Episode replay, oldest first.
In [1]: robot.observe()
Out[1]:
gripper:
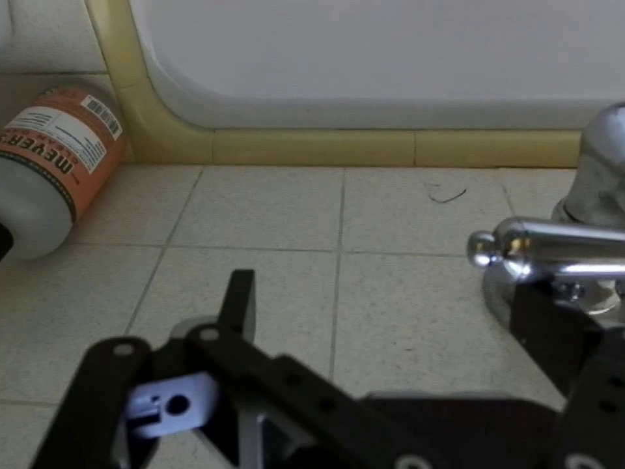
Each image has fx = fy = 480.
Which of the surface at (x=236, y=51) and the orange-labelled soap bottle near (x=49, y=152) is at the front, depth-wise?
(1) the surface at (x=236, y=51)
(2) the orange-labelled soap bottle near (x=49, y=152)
2

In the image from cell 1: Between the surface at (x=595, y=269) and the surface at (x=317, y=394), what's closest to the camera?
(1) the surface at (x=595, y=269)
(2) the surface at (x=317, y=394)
2

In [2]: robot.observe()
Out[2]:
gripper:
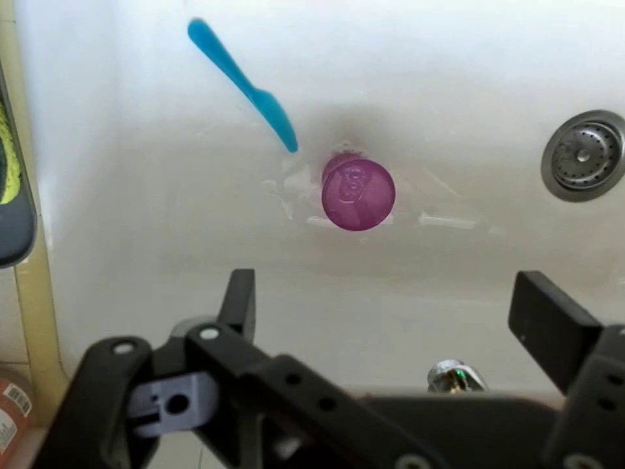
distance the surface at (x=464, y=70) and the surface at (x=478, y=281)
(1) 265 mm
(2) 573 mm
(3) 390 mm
1

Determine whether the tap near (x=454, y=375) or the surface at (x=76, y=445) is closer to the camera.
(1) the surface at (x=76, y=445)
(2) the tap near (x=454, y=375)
1

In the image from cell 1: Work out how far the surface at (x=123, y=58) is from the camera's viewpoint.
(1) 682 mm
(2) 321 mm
2

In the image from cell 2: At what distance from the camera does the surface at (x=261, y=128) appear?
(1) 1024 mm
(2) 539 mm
2

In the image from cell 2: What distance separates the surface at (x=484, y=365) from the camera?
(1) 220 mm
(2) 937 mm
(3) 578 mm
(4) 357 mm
3

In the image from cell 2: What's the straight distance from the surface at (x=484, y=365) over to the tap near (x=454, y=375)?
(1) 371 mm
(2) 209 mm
1

